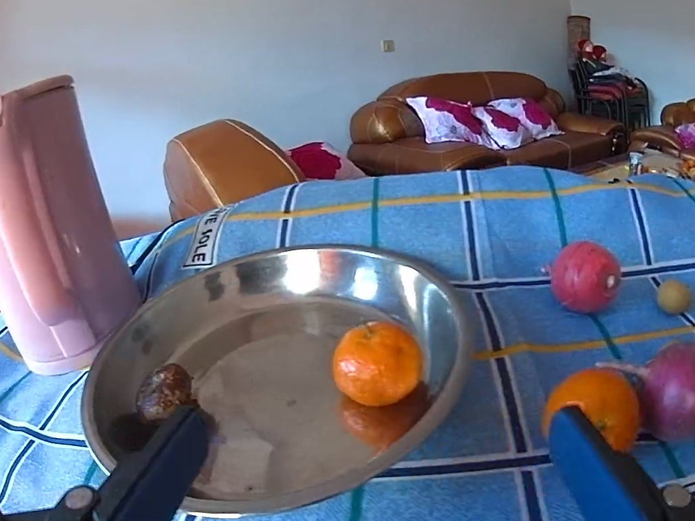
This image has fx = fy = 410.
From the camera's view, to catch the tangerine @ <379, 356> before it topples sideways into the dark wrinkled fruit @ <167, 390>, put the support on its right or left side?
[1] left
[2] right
[1] left
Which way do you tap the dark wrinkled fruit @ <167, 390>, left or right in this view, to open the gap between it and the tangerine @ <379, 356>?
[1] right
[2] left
[2] left
